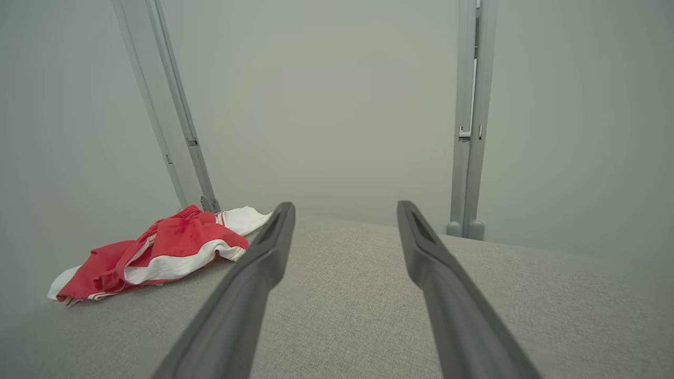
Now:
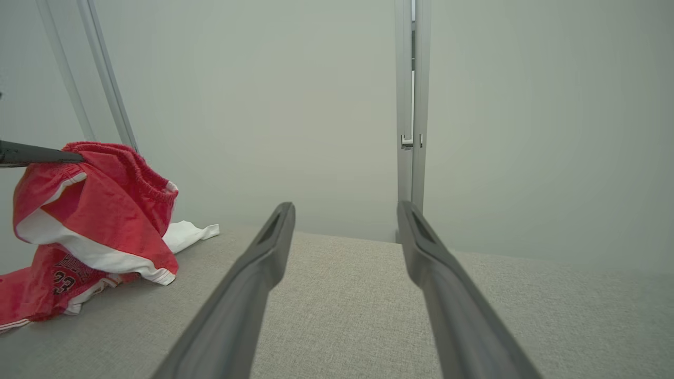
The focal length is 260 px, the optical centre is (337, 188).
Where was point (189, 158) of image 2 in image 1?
[245, 150]
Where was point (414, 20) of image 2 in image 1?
[478, 7]
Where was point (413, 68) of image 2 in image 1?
[475, 56]
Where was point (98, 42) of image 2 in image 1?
[164, 43]
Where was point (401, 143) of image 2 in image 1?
[458, 135]
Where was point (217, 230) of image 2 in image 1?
hidden
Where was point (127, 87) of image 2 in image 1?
[190, 84]
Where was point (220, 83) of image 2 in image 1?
[277, 78]
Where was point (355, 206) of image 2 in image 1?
[406, 199]
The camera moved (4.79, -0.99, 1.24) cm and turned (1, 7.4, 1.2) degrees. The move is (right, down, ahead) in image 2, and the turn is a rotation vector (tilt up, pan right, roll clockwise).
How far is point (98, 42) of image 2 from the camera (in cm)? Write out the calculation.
Match in image 1: (164, 43)
Lens distortion: too large to triangulate
Estimated depth ≈ 78.9 cm
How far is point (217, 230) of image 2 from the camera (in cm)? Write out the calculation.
Match in image 1: hidden, so can't triangulate
Estimated depth ≈ 50.9 cm
